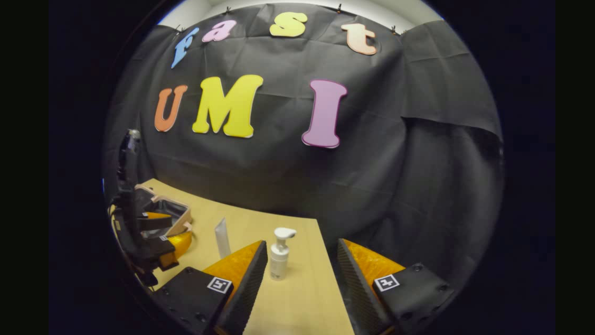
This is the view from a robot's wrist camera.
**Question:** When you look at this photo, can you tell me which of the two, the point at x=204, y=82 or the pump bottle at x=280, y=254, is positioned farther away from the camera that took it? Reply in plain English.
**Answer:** Ranking the point at x=204, y=82 and the pump bottle at x=280, y=254 by depth, the farther comes out as the point at x=204, y=82.

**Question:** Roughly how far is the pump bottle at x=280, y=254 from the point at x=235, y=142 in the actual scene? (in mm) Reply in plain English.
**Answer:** The distance from the pump bottle at x=280, y=254 to the point at x=235, y=142 is 590 mm.

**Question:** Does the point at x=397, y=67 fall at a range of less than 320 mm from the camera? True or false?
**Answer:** false

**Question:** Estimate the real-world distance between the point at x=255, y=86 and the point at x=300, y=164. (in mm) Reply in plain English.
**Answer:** Between the point at x=255, y=86 and the point at x=300, y=164, the distance is 459 mm.

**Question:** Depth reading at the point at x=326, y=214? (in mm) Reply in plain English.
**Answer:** The distance between the lens and the point at x=326, y=214 is 846 mm.

